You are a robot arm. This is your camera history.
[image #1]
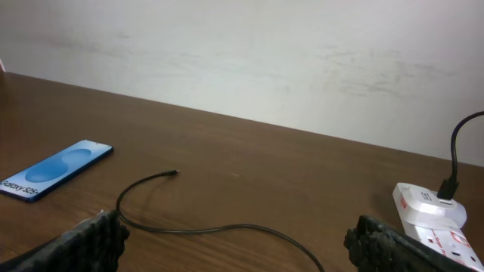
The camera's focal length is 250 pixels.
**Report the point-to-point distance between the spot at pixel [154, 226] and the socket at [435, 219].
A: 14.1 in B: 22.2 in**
A

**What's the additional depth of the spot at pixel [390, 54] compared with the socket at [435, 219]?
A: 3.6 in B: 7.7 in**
B

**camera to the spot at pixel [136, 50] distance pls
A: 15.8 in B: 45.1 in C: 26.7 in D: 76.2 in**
C

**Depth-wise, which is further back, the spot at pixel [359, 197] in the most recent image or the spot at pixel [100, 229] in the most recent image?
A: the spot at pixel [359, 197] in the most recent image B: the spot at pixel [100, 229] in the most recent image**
A

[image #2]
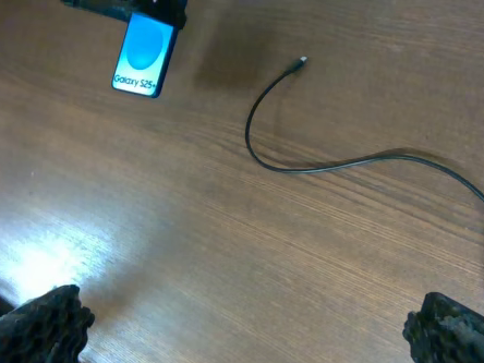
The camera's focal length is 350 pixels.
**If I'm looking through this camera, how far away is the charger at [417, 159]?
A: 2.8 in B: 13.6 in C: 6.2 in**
B

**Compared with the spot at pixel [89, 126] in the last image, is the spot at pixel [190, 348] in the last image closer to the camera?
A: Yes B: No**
A

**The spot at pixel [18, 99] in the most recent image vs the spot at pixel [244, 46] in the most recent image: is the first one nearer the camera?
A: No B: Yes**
A

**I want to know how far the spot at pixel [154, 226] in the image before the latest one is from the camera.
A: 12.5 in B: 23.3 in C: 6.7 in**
A

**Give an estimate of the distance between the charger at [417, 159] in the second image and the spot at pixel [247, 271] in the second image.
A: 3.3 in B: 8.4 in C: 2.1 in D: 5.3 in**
B

